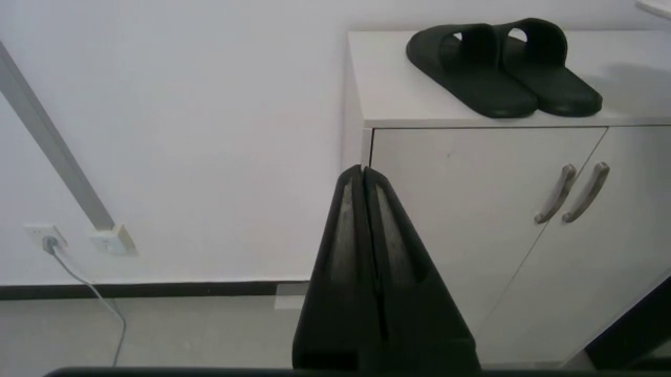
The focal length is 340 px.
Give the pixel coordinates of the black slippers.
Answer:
(504, 65)

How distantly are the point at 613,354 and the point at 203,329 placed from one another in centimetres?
97.3

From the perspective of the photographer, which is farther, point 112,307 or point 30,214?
point 112,307

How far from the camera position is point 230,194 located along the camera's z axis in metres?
0.738

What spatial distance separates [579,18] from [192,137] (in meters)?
0.681

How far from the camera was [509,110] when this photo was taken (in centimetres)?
32.0

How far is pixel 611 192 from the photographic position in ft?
1.323

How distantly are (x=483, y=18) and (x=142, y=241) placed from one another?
33.25 inches

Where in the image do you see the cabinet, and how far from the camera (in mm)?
(471, 211), 408 mm

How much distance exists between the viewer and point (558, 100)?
328mm

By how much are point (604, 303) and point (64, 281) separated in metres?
1.222

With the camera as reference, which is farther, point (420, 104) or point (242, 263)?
point (242, 263)

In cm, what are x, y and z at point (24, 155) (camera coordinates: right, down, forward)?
(-58.5, -7.0, 65.8)

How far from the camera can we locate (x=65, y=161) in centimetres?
65.6

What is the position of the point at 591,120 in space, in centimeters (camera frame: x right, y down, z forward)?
(25.3, -7.0, 33.5)

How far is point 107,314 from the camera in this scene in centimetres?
93.2

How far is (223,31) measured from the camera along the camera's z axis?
52.6 cm

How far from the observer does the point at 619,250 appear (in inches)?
18.95

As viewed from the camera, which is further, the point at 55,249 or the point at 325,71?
the point at 55,249
